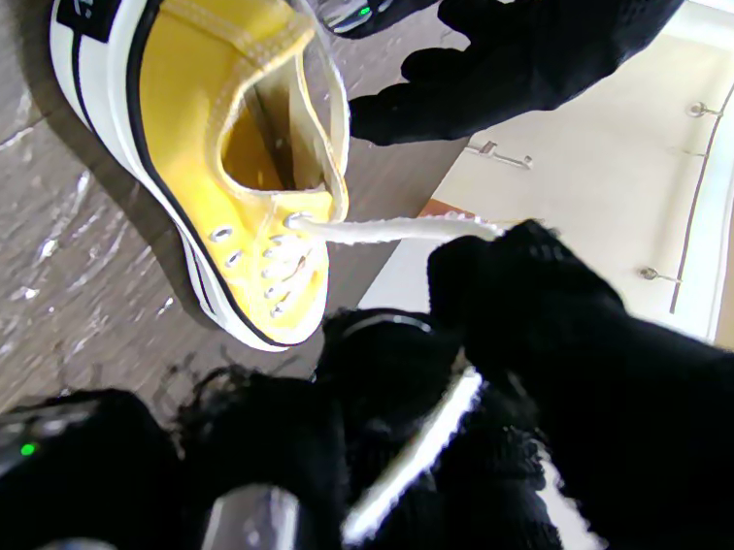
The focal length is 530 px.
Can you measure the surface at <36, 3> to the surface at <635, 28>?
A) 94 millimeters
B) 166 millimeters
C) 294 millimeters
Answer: B
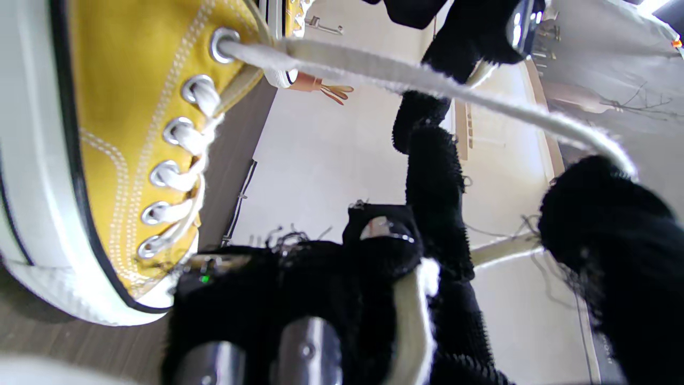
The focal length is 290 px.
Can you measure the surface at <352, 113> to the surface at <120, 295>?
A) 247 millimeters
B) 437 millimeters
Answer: B
